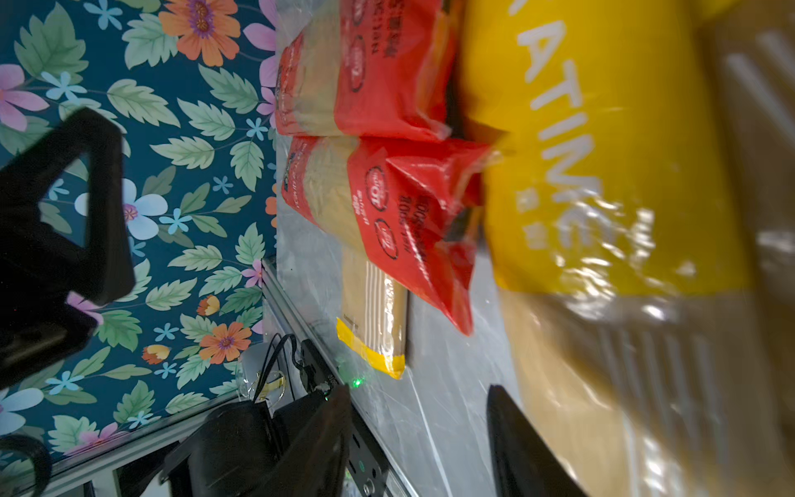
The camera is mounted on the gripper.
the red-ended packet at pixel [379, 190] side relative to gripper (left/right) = left
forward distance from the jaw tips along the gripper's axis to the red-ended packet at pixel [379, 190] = 0.06 meters
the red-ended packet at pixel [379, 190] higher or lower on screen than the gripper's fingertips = higher
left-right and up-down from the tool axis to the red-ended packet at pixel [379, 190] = left by 0.01 meters, up by 0.05 meters
